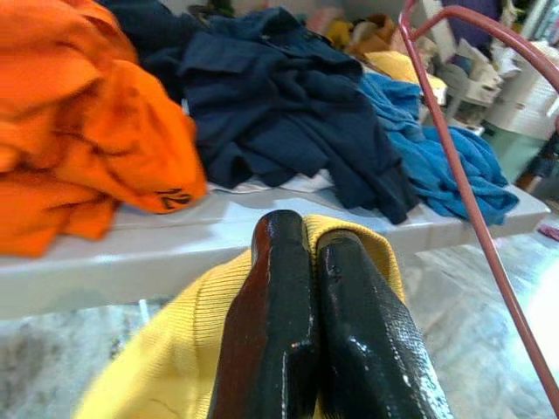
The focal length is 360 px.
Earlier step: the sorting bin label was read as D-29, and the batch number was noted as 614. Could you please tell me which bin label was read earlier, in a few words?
Bin label D-29

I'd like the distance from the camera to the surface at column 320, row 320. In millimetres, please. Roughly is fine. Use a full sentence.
From the lens, the surface at column 320, row 320 is about 64 millimetres away.

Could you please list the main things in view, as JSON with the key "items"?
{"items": ["orange garment", "navy garments", "blue garment", "yellow garment", "reddish bent rod", "pale ledge", "black gripper fingers"]}

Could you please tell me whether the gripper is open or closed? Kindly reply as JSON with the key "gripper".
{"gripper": "closed"}

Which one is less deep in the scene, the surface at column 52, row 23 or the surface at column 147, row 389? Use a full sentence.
Comparing the surface at column 52, row 23 and the surface at column 147, row 389, the smaller distance from the camera belongs to the surface at column 147, row 389.

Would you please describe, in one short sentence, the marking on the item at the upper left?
It has a small dark printed marking near its lower right edge.

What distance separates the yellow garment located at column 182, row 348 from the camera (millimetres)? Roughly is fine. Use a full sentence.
The yellow garment located at column 182, row 348 has a depth from the camera of 109 millimetres.

